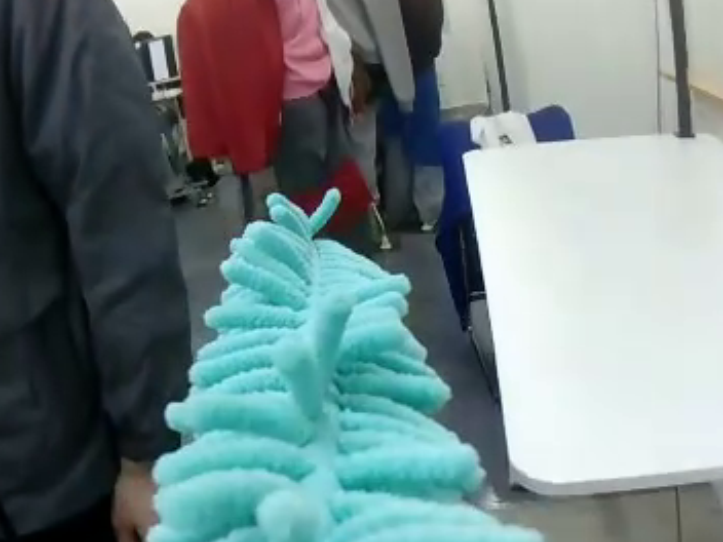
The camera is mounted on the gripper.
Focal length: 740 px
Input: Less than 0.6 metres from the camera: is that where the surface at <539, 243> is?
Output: no
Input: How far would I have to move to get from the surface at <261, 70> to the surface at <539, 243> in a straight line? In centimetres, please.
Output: 145.7
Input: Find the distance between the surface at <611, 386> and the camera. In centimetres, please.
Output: 68.7
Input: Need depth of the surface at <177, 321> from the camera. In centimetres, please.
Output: 67.6
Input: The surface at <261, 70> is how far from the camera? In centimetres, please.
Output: 226.4
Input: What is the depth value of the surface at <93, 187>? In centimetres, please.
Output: 60.1
